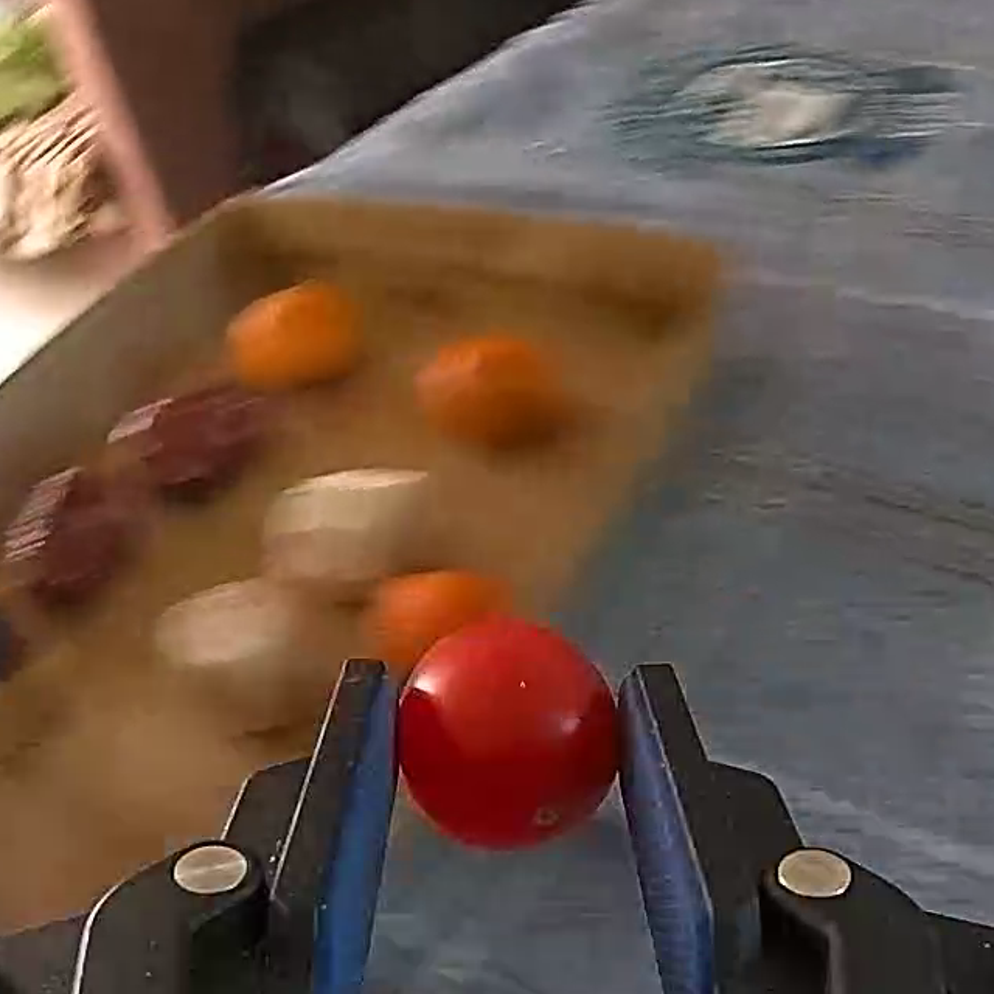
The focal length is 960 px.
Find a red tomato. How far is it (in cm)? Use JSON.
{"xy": [508, 726], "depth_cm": 11.2}
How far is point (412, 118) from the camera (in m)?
0.44
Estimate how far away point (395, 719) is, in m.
0.12
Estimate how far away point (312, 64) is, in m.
1.33
